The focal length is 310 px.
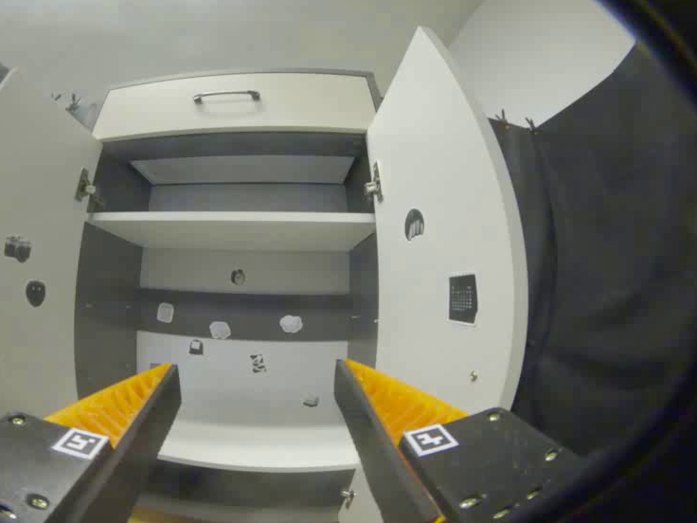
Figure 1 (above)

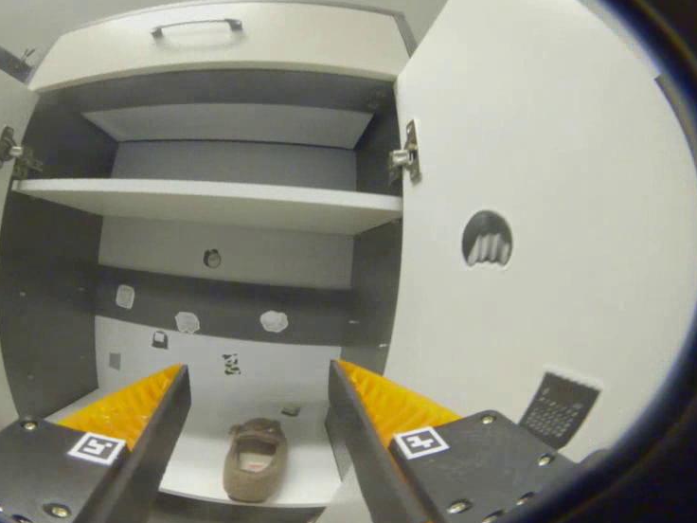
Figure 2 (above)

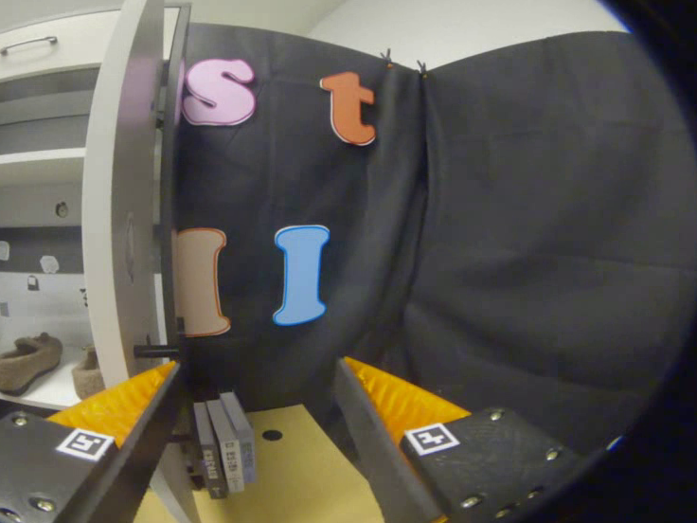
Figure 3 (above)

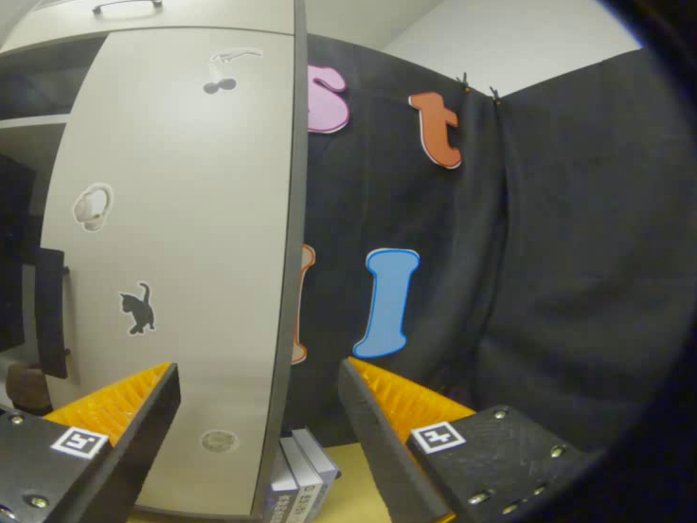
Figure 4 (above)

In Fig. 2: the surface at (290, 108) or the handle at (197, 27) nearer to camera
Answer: handle at (197, 27)
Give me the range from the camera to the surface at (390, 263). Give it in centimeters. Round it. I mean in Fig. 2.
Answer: 35
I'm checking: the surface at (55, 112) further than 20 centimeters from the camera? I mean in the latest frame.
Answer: Yes
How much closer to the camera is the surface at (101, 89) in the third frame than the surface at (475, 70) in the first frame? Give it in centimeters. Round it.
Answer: 138
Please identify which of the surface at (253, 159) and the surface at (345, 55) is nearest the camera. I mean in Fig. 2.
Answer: surface at (345, 55)
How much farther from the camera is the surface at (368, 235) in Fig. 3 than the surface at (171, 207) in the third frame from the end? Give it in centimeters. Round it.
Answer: 50
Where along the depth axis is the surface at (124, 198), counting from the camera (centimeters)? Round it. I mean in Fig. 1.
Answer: 48
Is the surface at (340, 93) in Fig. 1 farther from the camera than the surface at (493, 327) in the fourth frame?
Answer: No
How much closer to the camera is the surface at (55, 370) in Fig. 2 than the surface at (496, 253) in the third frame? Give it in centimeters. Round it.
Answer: 45
